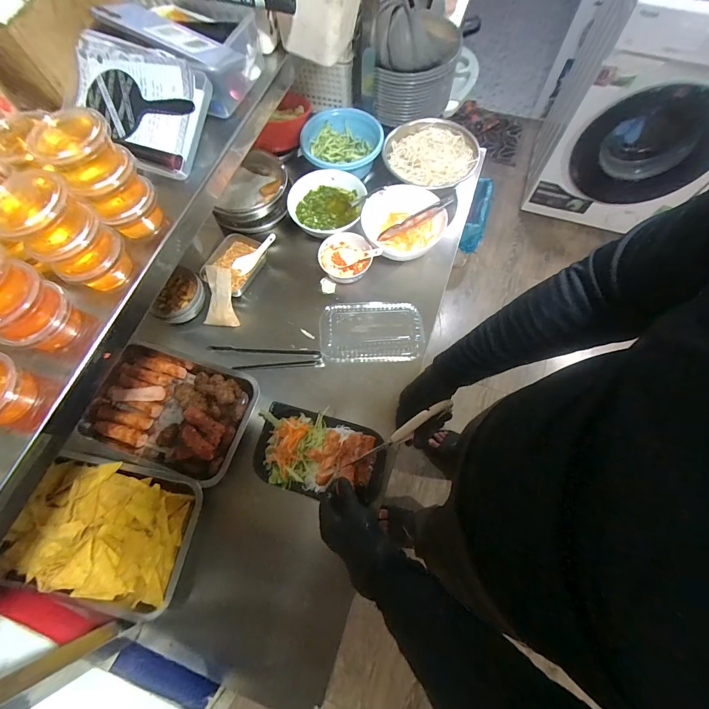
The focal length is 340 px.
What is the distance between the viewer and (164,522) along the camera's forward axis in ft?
1.86

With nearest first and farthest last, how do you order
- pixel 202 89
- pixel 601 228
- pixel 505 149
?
1. pixel 202 89
2. pixel 601 228
3. pixel 505 149

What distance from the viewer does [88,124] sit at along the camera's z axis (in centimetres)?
28.1

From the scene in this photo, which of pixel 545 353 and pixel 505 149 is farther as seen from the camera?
pixel 505 149

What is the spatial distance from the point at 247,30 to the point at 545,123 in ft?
7.35

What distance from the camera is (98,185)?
0.977 feet

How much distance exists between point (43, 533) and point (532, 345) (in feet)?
2.54

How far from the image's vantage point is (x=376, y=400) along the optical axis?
0.68 meters

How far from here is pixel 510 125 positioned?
2105mm

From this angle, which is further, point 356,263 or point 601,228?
point 601,228

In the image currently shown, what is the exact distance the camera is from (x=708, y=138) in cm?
130.0

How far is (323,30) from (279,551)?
1.15 meters

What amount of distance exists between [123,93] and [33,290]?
25.8 cm

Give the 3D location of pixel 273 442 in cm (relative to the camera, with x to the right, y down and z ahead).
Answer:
(-14.4, 15.6, 61.0)

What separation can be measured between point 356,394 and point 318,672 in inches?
17.97

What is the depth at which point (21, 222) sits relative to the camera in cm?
25.6

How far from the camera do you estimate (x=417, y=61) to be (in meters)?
0.79

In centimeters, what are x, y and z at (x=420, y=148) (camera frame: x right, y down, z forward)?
(15.9, -49.9, 83.5)

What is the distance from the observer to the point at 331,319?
69.4 centimetres

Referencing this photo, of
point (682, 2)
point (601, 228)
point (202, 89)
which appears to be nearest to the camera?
point (202, 89)

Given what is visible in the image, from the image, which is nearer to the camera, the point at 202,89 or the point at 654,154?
the point at 202,89

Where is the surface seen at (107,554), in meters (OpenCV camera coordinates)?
(-0.384, 0.312, 0.537)

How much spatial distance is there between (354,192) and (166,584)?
841 mm
